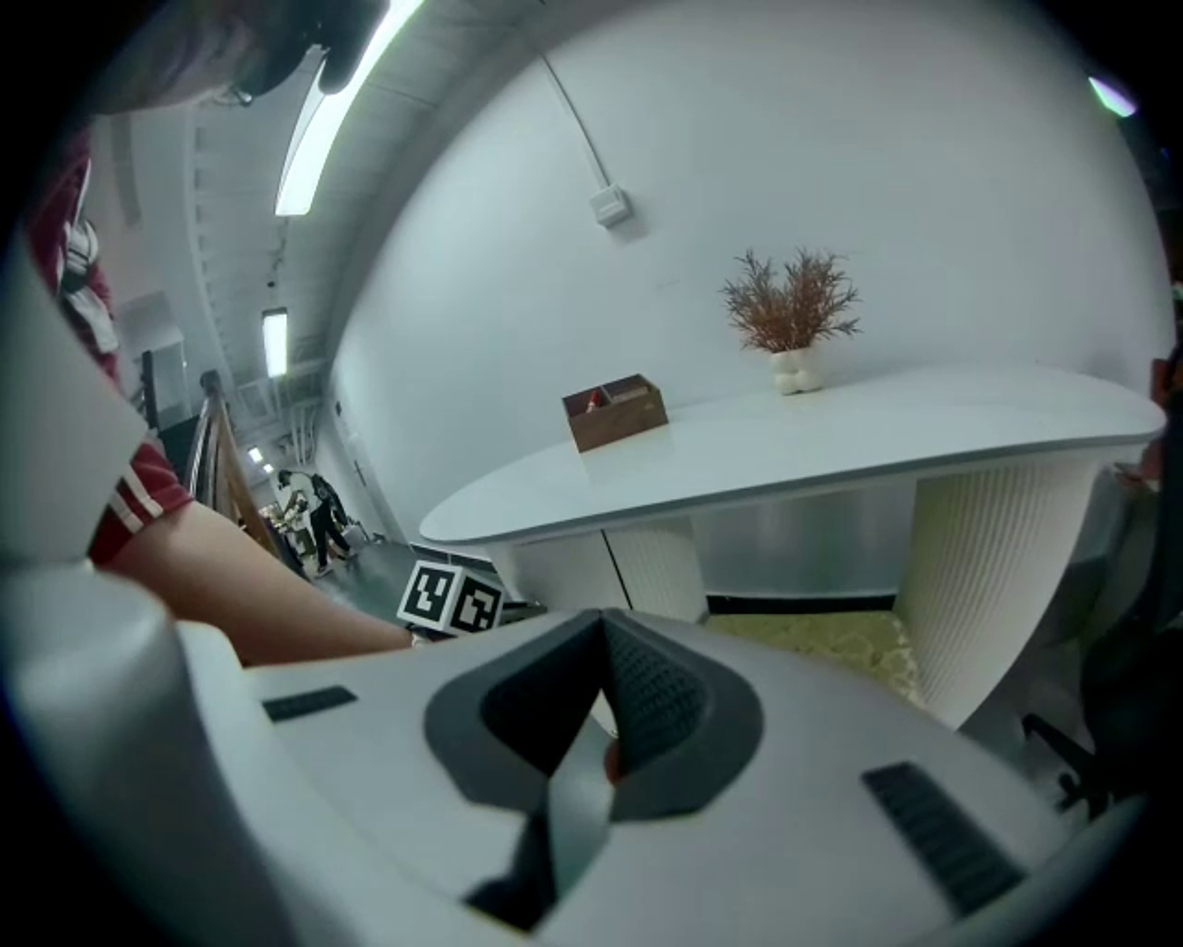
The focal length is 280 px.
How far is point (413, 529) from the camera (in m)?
2.290
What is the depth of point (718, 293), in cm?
58.5
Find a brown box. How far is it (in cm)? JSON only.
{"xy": [612, 409], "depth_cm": 53.9}
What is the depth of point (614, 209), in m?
0.573
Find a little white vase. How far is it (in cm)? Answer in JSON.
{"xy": [799, 378], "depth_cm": 44.1}
